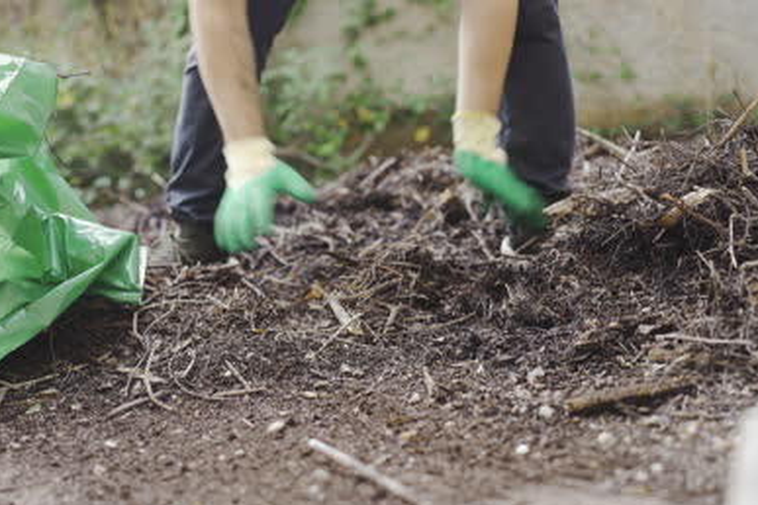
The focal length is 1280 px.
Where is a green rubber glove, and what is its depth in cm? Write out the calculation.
Position in the image: (494, 169)
Opposite edges: (455, 116), (537, 228)
Size in the image = √((537 - 455)² + (228 - 116)²) = 139 px
True size ≈ 20.2 cm
Distance from the camera = focal length · true size / size in the image = 1280 · 20.2 / 139 = 186.0 cm
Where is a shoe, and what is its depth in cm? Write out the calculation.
Position in the image: (187, 245)
Opposite edges: (151, 247), (224, 251)
Size in the image = √((224 - 151)² + (251 - 247)²) = 73 px
True size ≈ 12.5 cm
Distance from the camera = focal length · true size / size in the image = 1280 · 12.5 / 73 = 219.2 cm
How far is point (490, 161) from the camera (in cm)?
186.0
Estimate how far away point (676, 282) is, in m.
1.746
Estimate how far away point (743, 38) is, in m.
2.531
